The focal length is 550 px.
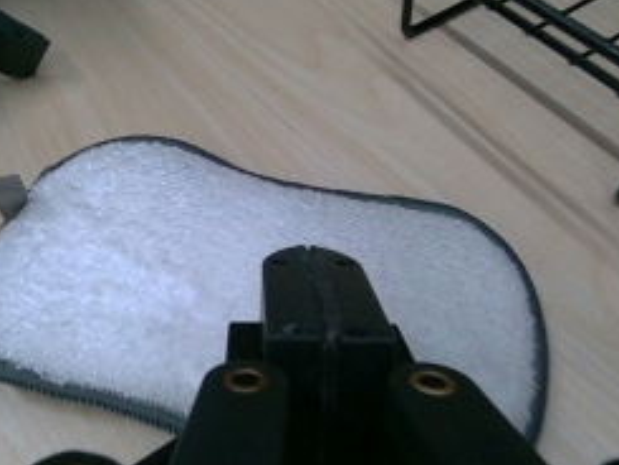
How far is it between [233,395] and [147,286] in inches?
4.20

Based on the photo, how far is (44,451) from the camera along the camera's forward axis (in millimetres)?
145

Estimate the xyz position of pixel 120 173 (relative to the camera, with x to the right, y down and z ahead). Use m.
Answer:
(-0.067, -0.021, 0.189)

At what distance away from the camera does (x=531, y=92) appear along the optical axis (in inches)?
8.48

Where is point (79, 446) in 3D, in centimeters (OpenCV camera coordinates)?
(-6.4, 6.0, 14.6)

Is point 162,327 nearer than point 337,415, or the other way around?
point 337,415

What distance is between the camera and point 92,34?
24.4 cm

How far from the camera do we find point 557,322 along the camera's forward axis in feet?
0.544

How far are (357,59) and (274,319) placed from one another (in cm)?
17.1

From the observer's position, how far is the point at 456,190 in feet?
0.629

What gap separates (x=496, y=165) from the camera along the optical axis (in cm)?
19.7

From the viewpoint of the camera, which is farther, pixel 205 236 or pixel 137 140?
pixel 137 140

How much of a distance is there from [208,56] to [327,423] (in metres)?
0.191

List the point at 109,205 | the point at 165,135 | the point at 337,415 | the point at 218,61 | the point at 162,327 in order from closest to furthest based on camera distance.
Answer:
the point at 337,415
the point at 162,327
the point at 109,205
the point at 165,135
the point at 218,61

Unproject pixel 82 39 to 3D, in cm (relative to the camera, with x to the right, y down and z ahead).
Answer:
(-10.4, -8.8, 24.2)

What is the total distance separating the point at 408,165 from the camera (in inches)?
7.79

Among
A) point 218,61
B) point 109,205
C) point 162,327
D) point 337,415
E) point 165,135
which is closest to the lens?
point 337,415

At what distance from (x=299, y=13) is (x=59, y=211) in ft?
0.446

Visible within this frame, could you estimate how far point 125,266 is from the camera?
0.552ft

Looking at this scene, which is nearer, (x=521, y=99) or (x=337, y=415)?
(x=337, y=415)

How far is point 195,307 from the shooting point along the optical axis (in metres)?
0.162

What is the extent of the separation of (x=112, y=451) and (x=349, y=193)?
4.35 inches

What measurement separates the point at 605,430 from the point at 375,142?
4.47 inches
